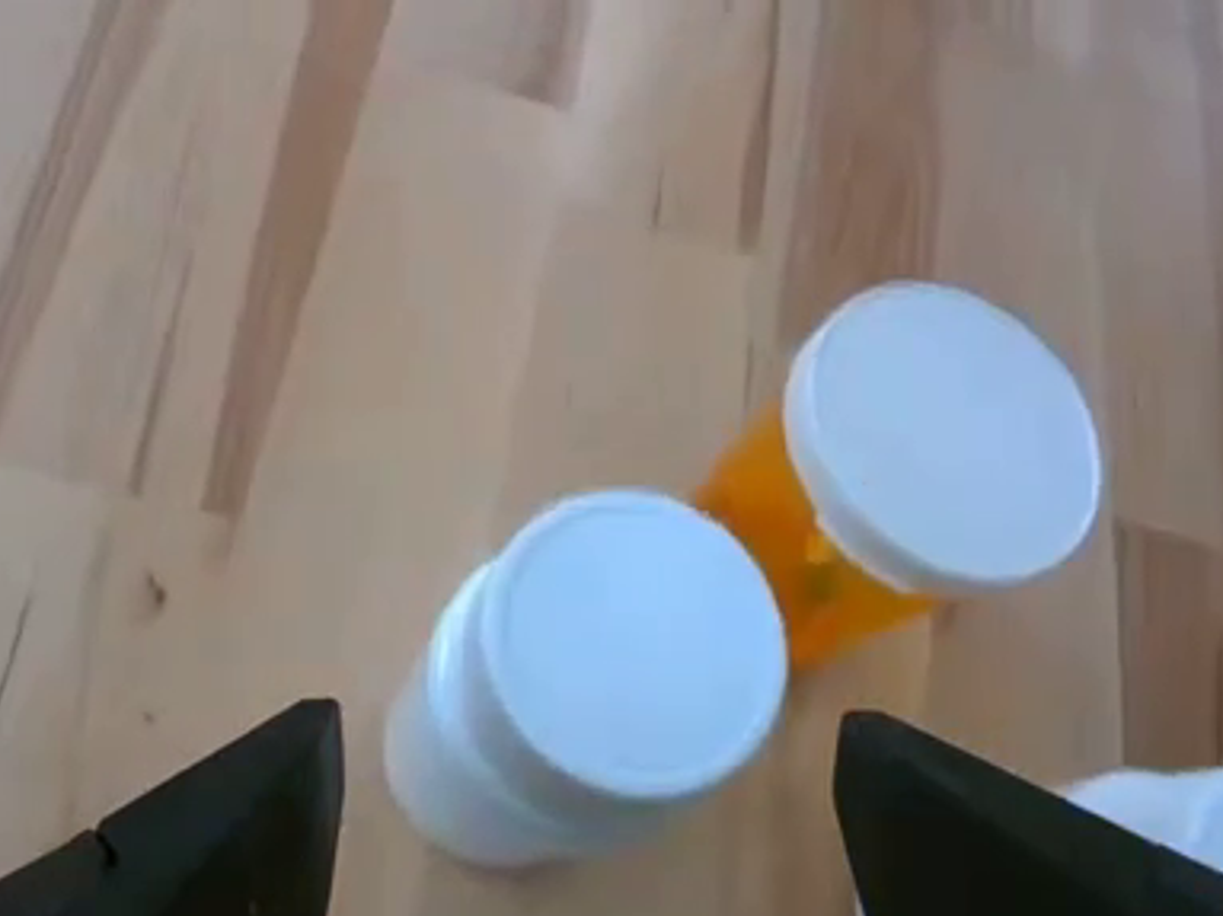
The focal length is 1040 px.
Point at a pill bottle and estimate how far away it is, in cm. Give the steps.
Location: (585, 706)
Opposite edges: (478, 570), (681, 807)
Size in the image = √((681 − 478)² + (807 − 570)²) = 312 px
Actual size ≈ 3.4 cm
Distance = focal length × actual size ÷ size in the image = 1040 × 3.4 ÷ 312 = 11.3 cm
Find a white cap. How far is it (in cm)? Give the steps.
Location: (934, 410)
Opposite edges: (872, 289), (1012, 586)
Size in the image = √((1012 − 872)² + (586 − 289)²) = 328 px
Actual size ≈ 4.5 cm
Distance = focal length × actual size ÷ size in the image = 1040 × 4.5 ÷ 328 = 14.3 cm
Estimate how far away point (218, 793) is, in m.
0.082
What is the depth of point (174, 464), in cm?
18.1
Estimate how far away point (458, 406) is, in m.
0.198
